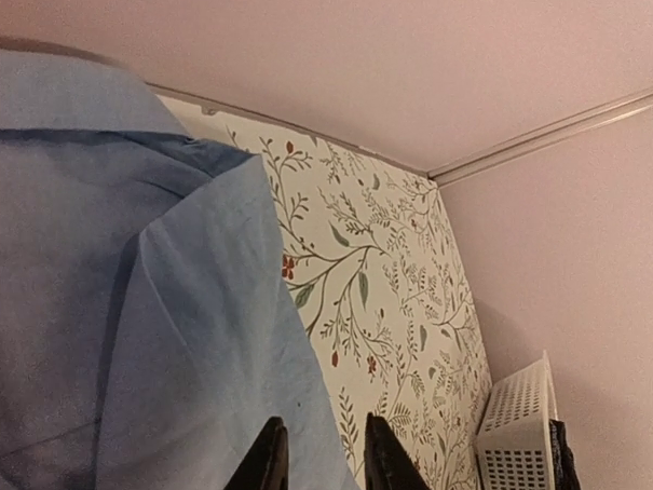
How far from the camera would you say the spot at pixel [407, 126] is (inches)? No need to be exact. Roughly 15 in from the viewpoint.
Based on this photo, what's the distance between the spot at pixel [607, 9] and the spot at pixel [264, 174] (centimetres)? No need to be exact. About 31 cm.
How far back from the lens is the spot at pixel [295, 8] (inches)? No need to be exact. Estimated at 6 in.
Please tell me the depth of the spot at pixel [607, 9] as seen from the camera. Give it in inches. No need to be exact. I'd estimate 8 in.
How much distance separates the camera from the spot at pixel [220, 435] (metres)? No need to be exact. Estimated at 0.12 m.
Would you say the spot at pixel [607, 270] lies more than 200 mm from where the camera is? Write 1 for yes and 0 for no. 1
